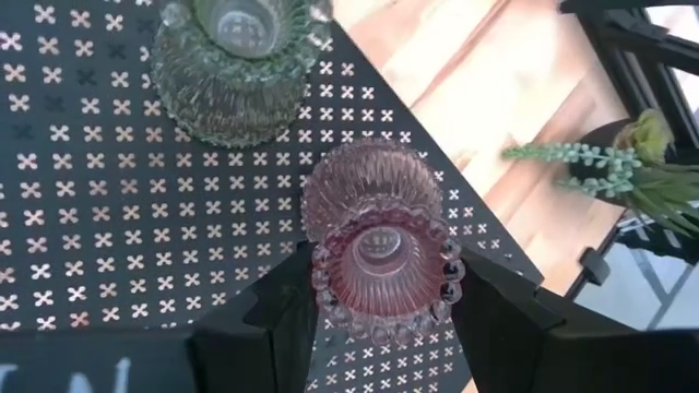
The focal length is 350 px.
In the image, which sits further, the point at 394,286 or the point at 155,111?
the point at 155,111

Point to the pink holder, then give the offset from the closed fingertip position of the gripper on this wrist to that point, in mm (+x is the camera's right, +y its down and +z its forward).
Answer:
[381,260], offset (-2, -2, -11)

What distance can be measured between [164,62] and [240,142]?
0.04 m

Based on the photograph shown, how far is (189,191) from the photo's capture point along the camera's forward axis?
16.2cm

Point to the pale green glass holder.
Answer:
[232, 68]

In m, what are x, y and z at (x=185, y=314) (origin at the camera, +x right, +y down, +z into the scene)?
(-0.080, 0.055, 0.168)

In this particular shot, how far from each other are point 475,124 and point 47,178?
0.36 m

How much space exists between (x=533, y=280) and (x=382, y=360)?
122 millimetres

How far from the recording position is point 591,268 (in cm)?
47.1

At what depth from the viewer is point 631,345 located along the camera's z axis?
43 millimetres

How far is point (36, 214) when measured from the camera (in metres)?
0.14

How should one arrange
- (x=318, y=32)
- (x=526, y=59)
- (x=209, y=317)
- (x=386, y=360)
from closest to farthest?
(x=209, y=317) < (x=318, y=32) < (x=386, y=360) < (x=526, y=59)

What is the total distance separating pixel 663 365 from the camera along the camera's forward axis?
39 mm

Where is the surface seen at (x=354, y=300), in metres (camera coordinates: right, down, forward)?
(0.001, 0.026, 0.091)

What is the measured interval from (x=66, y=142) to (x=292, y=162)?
0.307 ft

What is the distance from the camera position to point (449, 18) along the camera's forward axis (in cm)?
35.2

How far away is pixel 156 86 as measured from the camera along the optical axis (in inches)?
5.76

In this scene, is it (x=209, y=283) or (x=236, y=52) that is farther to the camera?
(x=209, y=283)

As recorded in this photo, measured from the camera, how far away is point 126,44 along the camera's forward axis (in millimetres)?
146
